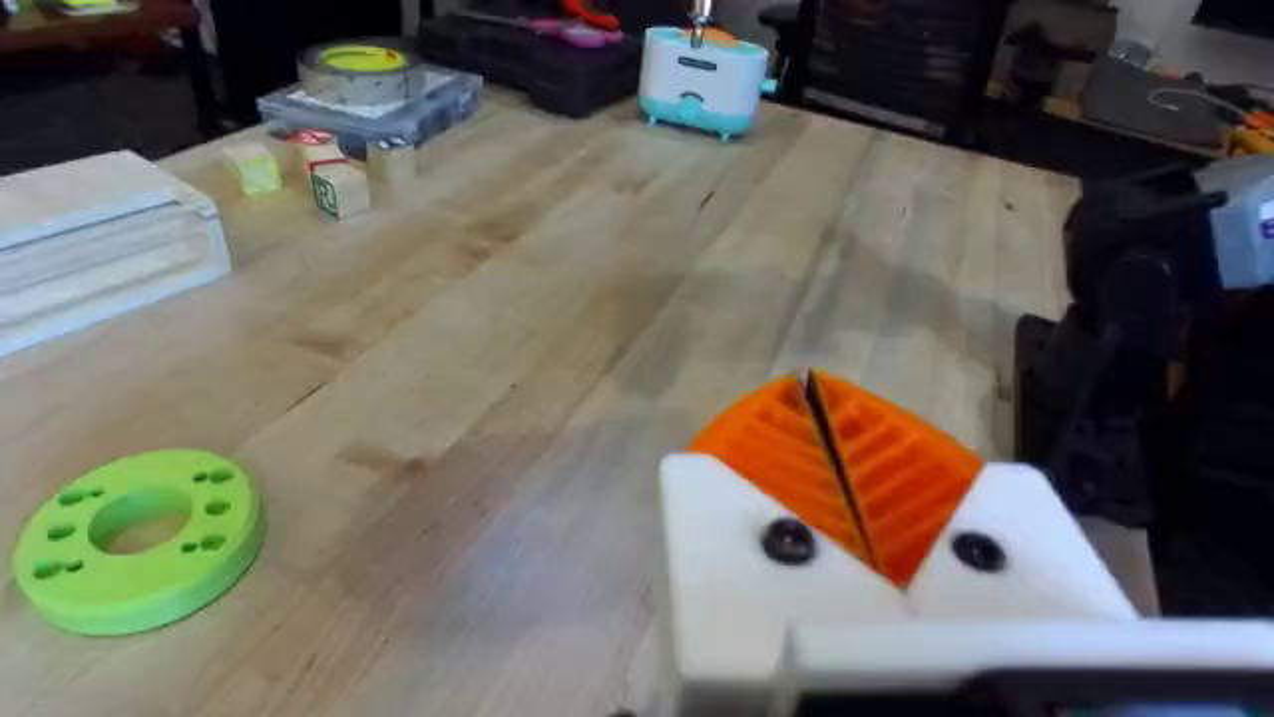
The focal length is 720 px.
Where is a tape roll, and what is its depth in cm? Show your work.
Pixel: (361, 72)
Endpoints: (299, 72), (423, 72)
Size in pixels = 423 - 299 = 124 px
Real size ≈ 11.0 cm
Distance from the camera = focal length × real size / size in pixels = 720 × 11.0 / 124 = 63.9 cm
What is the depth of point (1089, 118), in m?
1.657
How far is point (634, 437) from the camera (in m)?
0.411
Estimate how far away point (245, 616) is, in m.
0.300
